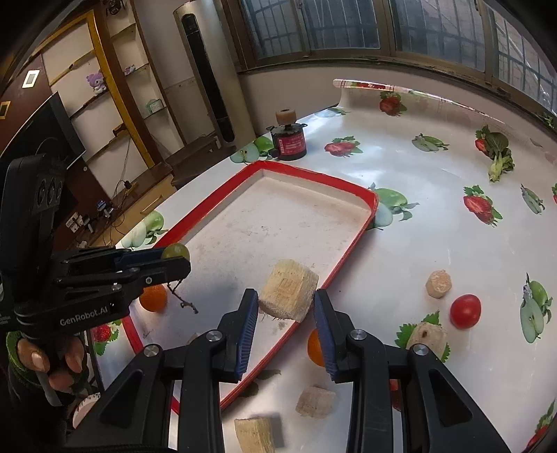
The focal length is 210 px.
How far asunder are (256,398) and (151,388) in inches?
5.26

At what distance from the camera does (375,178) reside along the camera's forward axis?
293 mm

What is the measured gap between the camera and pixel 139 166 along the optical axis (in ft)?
5.39

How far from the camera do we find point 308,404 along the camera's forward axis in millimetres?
120

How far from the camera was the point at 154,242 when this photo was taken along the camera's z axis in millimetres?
301

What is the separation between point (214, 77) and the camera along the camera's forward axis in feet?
4.38

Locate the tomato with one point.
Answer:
[465, 311]

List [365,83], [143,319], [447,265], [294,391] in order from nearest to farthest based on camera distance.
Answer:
[294,391] → [447,265] → [143,319] → [365,83]

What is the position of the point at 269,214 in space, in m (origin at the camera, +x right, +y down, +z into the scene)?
(-0.019, -0.034, 0.282)

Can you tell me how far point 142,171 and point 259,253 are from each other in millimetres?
2104

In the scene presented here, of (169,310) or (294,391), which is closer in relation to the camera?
(294,391)

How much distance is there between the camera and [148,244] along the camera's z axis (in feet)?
0.98

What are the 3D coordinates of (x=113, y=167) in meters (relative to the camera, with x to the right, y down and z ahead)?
(-1.589, -0.678, 1.435)

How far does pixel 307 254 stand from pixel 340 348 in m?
0.16

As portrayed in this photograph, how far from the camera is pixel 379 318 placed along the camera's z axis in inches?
6.71

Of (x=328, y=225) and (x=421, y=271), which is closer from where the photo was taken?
(x=421, y=271)

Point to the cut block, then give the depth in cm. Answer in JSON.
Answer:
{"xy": [288, 294], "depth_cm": 11.4}

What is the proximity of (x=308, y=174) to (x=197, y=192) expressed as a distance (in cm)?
19.3

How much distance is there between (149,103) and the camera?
136.3cm
